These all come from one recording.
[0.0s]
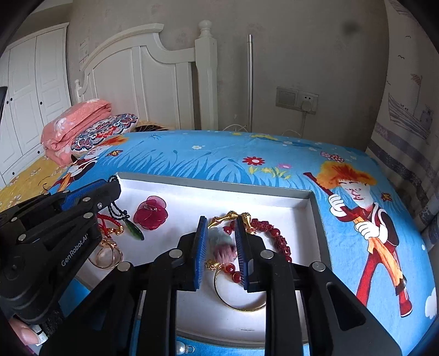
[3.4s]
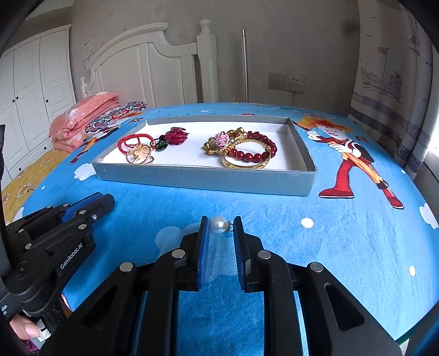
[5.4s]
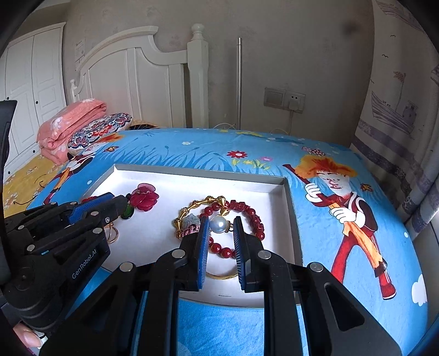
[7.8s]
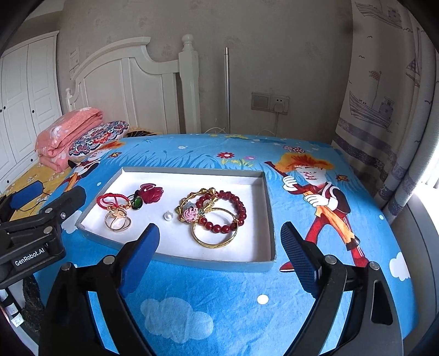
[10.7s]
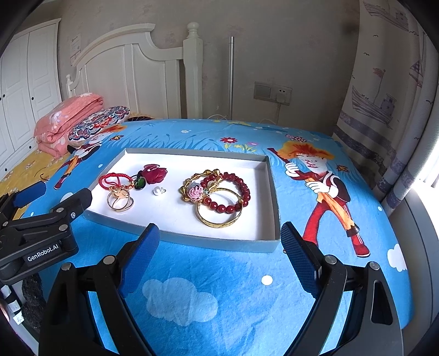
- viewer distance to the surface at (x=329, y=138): 18.3 inches
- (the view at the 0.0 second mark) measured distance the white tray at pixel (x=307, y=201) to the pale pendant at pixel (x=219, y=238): 4.7 inches
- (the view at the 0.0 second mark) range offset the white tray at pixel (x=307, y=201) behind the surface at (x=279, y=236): 1.2 inches
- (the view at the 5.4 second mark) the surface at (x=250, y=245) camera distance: 3.5 inches
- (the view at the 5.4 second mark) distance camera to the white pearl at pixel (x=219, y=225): 4.8 inches
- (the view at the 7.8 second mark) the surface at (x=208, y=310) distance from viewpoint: 5.6 inches
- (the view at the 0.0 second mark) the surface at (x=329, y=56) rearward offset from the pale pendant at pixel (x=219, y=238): 9.8 inches
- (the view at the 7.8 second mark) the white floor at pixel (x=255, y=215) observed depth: 9.8 inches
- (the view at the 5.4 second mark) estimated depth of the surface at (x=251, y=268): 2.8 inches
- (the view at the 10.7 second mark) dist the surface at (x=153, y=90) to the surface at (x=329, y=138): 35.3 inches
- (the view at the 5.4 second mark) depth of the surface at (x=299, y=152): 14.1 inches
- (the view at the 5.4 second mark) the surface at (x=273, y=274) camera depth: 2.5 inches
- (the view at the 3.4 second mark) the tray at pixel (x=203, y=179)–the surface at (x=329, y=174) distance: 6.5 inches
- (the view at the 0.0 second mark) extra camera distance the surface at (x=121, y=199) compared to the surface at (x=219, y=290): 3.6 inches
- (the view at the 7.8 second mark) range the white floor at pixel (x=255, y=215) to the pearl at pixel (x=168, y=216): 5.2 inches
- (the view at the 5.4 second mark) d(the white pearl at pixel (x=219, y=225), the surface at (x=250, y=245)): 1.5 inches
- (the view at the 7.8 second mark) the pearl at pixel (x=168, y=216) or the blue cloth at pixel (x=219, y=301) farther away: the pearl
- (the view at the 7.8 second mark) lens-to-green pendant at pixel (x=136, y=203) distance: 10.1 inches
